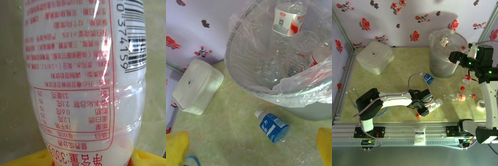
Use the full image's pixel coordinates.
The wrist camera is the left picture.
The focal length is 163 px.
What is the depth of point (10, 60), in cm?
9.7
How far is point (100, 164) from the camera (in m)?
0.06
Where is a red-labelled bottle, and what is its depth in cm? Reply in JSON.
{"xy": [85, 100], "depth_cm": 5.4}
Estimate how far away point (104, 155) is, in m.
0.06
